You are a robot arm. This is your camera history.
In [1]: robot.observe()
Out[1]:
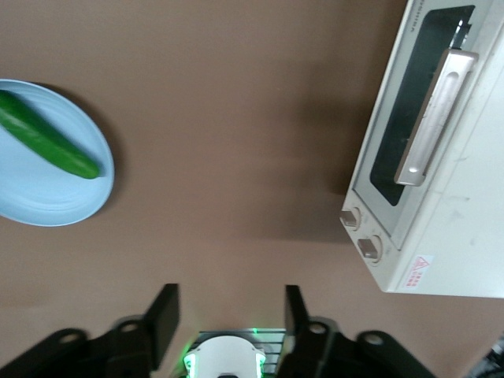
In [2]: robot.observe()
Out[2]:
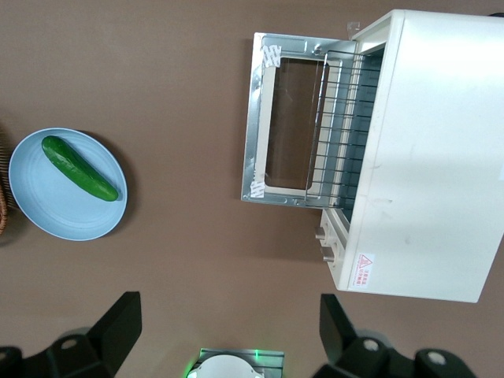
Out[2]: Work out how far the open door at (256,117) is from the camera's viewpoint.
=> approx. 52 centimeters
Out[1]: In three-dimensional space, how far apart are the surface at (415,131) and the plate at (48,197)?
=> approx. 53 centimeters
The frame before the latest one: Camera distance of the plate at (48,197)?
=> approx. 48 centimeters
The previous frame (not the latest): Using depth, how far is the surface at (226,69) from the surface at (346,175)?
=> approx. 27 centimeters
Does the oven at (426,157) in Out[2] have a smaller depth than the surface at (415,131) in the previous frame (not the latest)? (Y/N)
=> N
